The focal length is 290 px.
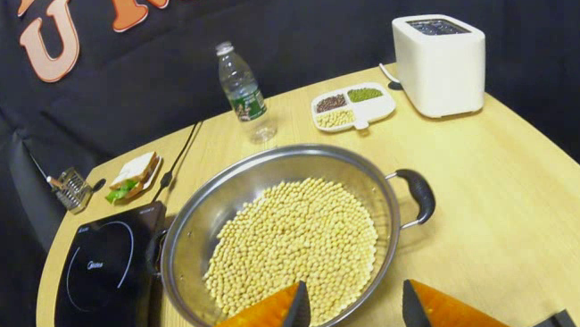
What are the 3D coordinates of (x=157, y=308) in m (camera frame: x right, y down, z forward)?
(-0.189, 0.212, 0.307)

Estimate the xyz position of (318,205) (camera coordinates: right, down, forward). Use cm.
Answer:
(3.3, 5.6, 33.6)

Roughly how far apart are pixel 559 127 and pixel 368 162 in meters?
0.63

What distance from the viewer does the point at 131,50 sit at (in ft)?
2.06

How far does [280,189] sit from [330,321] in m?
0.22

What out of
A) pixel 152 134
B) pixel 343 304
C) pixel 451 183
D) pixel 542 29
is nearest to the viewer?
pixel 343 304

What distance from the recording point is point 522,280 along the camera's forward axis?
0.568 feet

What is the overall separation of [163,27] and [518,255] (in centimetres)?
84.3

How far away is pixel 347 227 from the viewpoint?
0.969ft

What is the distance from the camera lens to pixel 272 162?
14.28 inches

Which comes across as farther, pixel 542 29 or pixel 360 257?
pixel 542 29

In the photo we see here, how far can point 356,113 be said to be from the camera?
18.39 inches

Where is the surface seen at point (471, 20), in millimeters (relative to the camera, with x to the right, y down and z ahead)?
(468, -454, 569)

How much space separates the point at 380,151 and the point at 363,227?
0.16 m

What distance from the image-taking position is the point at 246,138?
0.58m

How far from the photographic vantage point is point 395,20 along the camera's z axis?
0.44 metres

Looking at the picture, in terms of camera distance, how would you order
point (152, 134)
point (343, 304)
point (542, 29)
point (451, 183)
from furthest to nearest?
point (152, 134)
point (542, 29)
point (451, 183)
point (343, 304)

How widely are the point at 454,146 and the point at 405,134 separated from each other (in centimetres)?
8.2

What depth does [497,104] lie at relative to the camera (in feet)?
1.24

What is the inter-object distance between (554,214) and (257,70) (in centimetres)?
70.9

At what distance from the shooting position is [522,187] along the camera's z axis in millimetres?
246

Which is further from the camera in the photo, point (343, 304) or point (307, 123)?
point (307, 123)

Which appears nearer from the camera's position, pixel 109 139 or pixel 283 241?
pixel 283 241
